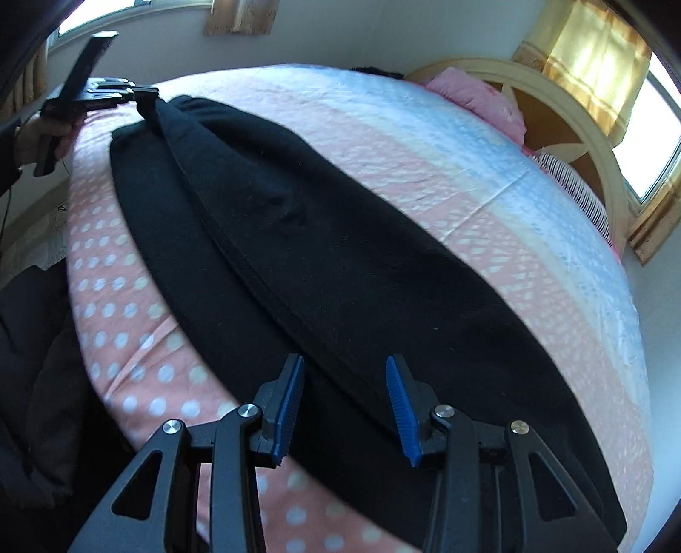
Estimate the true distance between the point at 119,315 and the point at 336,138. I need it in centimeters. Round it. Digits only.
31
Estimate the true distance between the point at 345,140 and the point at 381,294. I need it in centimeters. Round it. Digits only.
25
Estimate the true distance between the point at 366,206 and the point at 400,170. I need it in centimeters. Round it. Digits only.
15
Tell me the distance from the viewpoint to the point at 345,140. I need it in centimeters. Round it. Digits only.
30
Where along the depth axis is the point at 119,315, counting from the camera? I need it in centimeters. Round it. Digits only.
11
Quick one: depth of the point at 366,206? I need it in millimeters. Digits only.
191
